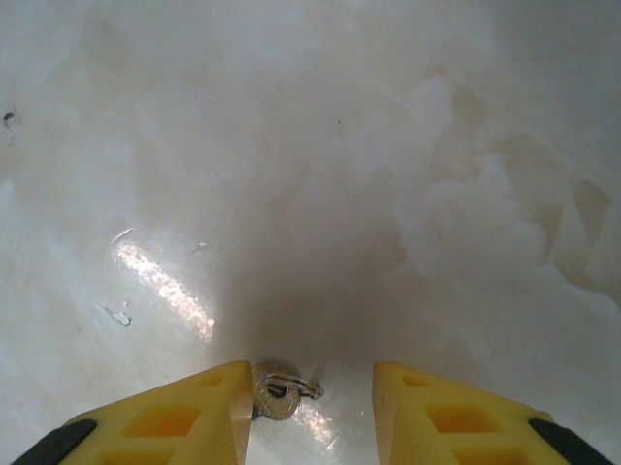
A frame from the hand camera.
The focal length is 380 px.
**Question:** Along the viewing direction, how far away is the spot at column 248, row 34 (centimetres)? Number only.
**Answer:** 8.8

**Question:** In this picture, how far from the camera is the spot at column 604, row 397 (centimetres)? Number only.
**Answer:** 9.6

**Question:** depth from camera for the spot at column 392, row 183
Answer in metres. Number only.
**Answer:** 0.091

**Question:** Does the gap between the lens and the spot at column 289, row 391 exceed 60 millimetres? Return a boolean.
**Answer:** true

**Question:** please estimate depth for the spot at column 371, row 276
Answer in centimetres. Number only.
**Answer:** 9.5

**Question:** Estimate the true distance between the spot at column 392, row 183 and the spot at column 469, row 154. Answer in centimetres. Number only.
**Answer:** 1.9

